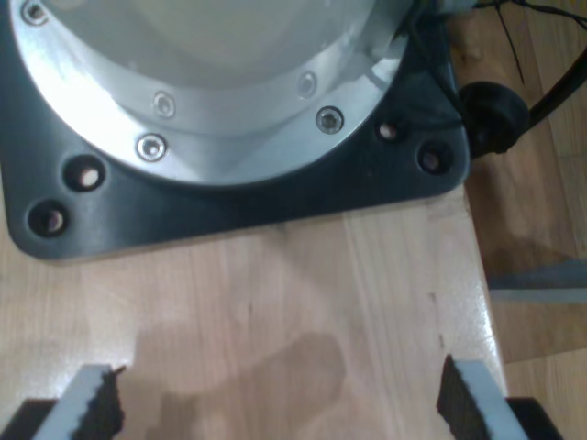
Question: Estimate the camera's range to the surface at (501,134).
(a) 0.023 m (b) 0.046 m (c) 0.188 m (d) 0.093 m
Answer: (c) 0.188 m

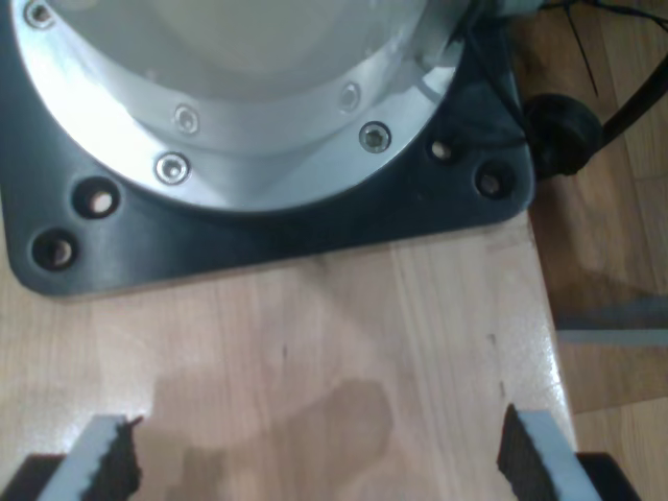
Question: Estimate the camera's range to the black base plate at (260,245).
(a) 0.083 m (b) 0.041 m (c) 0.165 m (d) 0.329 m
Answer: (c) 0.165 m

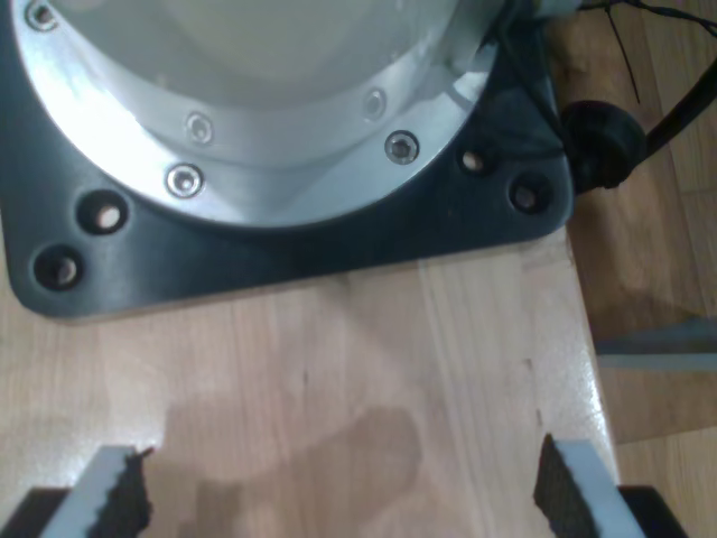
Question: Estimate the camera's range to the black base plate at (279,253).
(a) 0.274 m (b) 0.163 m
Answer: (b) 0.163 m

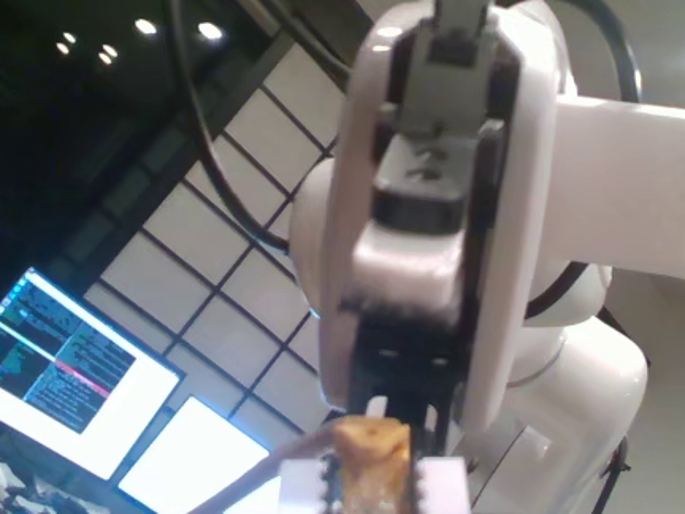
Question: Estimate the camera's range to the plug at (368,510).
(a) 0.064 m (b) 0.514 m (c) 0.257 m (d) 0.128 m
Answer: (d) 0.128 m

